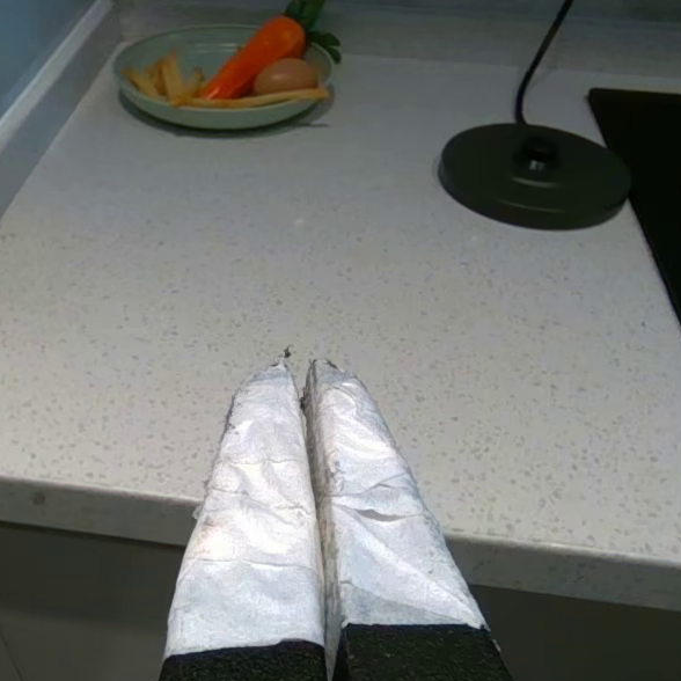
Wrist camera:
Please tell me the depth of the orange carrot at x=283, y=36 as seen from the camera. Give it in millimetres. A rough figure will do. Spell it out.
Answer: Six hundred seventy-three millimetres
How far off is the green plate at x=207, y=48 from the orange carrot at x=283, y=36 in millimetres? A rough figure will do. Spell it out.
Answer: Ninety millimetres
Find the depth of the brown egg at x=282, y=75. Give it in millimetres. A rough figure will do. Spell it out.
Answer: Six hundred forty-three millimetres
